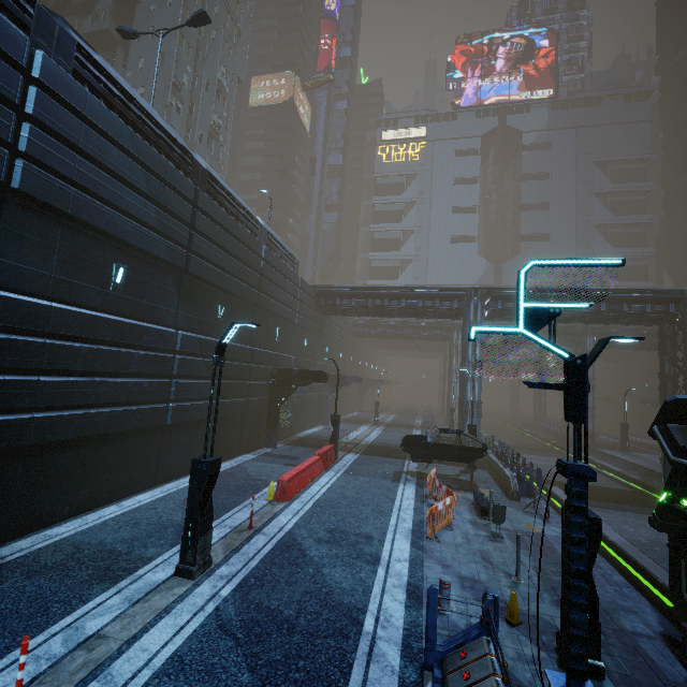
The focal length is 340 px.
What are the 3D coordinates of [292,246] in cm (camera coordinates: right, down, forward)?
(-924, -1760, 6222)

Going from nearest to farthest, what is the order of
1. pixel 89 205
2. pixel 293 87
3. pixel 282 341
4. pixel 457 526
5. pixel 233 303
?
1. pixel 89 205
2. pixel 457 526
3. pixel 233 303
4. pixel 282 341
5. pixel 293 87

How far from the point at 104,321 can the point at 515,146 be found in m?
84.2

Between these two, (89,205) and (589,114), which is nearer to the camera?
(89,205)

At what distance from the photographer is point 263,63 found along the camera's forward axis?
202ft

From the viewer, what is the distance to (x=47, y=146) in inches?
336

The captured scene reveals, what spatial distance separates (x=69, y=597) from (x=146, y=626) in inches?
74.2

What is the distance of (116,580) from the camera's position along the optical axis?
283 inches

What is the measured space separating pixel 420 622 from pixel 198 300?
1332cm

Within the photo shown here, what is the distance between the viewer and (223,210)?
15852 mm

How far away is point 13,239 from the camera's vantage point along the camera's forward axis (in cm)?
812

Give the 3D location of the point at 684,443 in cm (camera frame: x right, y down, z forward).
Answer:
(747, 220, 753)

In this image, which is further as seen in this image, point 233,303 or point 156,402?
point 233,303

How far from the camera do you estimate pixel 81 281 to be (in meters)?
9.74

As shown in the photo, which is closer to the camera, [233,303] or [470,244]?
[233,303]

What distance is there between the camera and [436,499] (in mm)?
12977

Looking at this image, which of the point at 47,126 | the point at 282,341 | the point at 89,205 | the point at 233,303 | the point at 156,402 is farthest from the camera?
the point at 282,341

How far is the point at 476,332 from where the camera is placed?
5.42m

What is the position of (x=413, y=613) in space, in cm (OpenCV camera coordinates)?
(140, 538, 685)

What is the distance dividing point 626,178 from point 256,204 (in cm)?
6613

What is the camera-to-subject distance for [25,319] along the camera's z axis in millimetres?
8250

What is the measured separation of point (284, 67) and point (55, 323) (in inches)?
2820

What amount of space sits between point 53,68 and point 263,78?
66.9 meters
